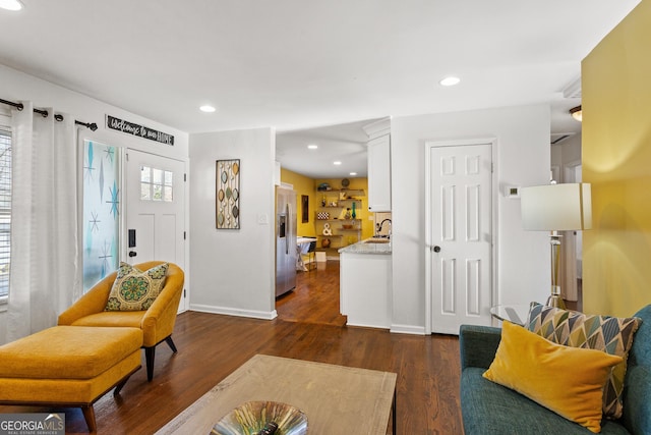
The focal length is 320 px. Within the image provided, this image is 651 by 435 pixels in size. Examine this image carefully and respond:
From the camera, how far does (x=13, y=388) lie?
5.89 feet

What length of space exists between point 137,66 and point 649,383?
342cm

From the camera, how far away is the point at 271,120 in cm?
378

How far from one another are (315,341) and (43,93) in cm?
332

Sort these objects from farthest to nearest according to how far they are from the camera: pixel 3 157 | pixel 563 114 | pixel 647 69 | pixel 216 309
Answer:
pixel 216 309, pixel 563 114, pixel 3 157, pixel 647 69

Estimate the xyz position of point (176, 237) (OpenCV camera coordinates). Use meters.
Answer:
(-1.95, 0.27, 4.13)

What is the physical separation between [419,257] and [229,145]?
2816mm

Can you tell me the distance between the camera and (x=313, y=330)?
11.8 feet

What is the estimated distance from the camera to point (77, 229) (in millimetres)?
2881

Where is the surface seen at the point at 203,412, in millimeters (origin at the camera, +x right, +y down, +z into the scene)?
(-507, 810, 1318)

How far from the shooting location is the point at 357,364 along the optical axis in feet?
8.94

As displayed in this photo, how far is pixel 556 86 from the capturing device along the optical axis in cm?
274

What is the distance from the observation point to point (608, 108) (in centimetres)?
196

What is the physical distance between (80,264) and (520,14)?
3863mm

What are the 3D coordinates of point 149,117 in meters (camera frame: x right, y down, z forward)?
(-2.06, -1.16, 3.69)

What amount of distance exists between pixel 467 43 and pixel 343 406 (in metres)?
2.27

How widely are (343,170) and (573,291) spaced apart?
499 cm

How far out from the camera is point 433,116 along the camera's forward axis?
11.3 ft

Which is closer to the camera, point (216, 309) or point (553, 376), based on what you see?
point (553, 376)

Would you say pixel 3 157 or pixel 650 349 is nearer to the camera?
pixel 650 349

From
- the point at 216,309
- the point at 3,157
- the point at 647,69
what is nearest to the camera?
the point at 647,69

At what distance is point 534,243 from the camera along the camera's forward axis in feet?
10.4

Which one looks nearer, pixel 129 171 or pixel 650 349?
pixel 650 349
